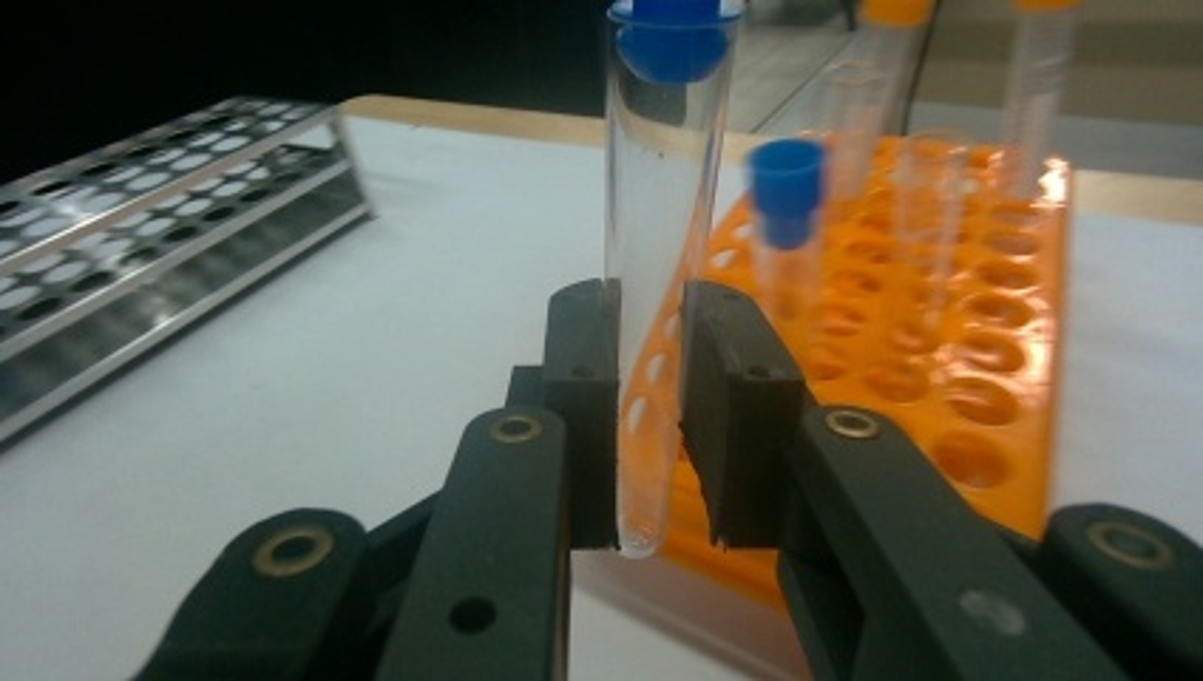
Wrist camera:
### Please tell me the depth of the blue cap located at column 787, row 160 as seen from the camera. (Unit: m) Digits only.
0.13

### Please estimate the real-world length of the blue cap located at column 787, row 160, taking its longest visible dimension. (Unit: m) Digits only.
0.02

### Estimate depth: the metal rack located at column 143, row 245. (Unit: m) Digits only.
0.31

